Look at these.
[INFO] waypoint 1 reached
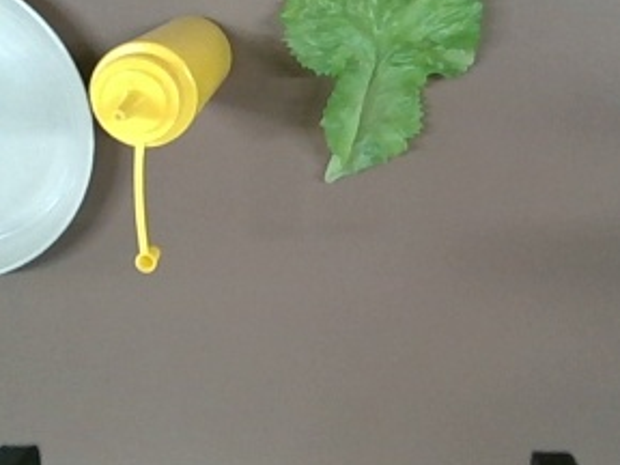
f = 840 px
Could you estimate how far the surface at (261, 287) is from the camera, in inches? About 21.7 in
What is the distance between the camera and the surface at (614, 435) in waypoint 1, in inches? About 22.4 in
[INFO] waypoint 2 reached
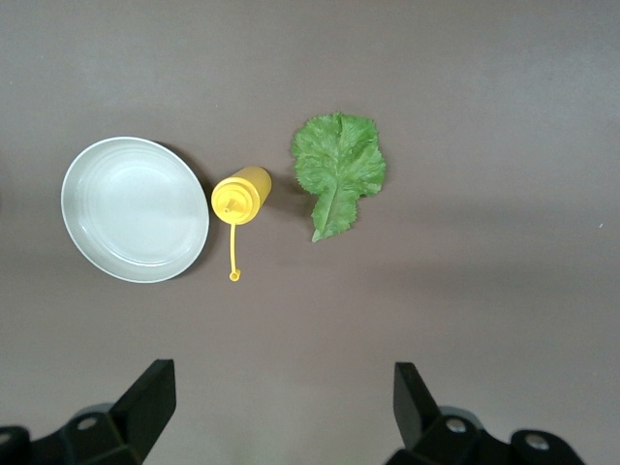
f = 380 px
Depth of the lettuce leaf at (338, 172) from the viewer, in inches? About 19.0 in
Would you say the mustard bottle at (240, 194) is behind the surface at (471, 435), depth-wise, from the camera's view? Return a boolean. True
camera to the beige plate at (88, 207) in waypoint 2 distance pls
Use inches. About 20.1 in
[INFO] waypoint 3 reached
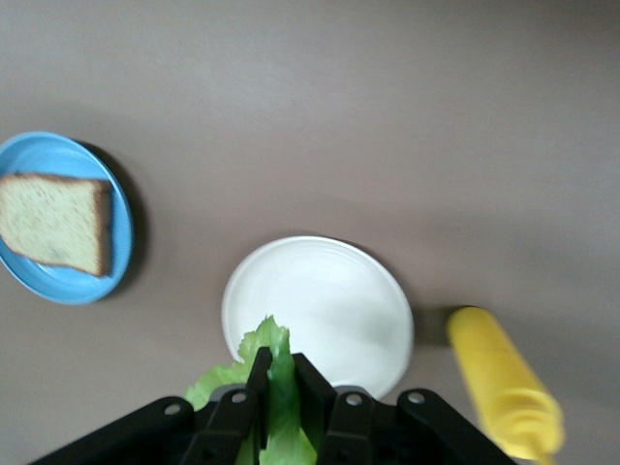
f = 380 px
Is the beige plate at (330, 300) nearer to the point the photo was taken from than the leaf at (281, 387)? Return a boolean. False
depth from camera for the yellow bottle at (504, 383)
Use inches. About 10.0 in
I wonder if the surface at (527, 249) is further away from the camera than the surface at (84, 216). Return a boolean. False
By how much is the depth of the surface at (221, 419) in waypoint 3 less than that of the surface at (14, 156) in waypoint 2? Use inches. 15.7 in
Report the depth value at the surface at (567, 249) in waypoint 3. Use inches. About 13.6 in
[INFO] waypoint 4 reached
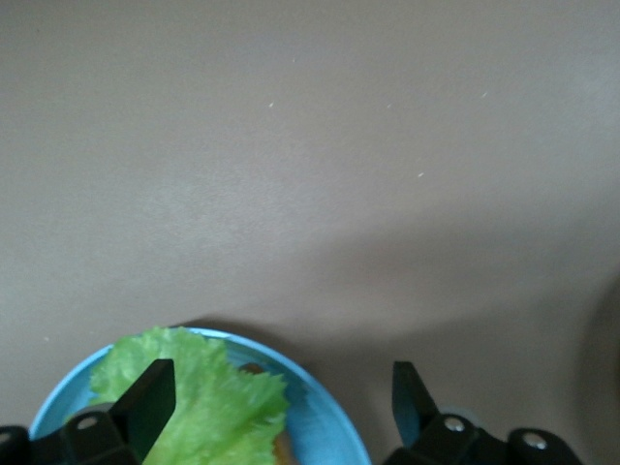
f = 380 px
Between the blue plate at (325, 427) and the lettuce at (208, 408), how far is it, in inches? About 2.5 in
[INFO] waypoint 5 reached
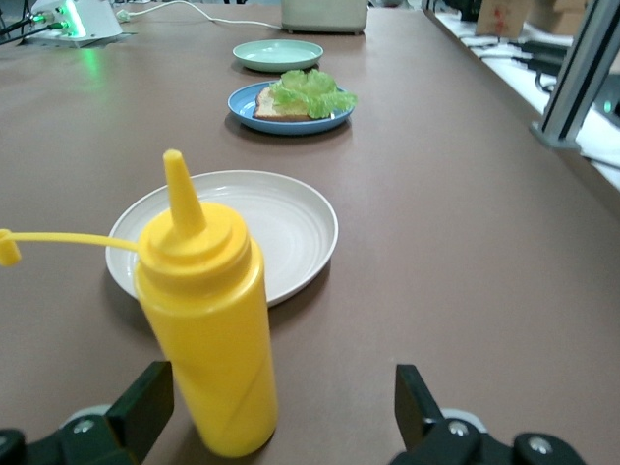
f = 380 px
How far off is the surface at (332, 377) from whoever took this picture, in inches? About 9.9 in
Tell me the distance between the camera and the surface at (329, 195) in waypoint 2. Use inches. About 19.0 in
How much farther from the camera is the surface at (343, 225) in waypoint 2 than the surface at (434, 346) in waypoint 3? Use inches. 4.4 in
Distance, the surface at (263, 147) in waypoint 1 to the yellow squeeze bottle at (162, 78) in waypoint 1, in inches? About 6.5 in
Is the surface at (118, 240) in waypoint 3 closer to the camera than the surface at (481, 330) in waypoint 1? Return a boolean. True
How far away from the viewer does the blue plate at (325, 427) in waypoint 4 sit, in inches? About 7.9 in
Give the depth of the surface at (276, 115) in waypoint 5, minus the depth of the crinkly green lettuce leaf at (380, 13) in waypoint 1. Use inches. 3.0 in
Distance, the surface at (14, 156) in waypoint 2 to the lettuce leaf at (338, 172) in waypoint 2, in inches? About 17.4 in
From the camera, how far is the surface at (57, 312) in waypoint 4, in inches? About 9.1 in
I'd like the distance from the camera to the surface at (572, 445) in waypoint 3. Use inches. About 15.2 in
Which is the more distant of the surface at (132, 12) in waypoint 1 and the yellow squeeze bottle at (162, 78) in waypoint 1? The surface at (132, 12) in waypoint 1
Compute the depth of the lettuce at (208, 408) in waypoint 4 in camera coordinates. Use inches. About 7.1 in
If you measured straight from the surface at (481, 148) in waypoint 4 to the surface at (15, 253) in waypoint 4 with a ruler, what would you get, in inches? About 11.4 in
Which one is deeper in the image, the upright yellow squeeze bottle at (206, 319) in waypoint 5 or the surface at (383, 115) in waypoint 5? The surface at (383, 115) in waypoint 5
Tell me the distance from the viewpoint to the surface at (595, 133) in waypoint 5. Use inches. About 22.6 in
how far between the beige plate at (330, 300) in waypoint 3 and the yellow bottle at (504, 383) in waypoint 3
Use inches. About 7.4 in
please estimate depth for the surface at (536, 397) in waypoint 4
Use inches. About 8.0 in
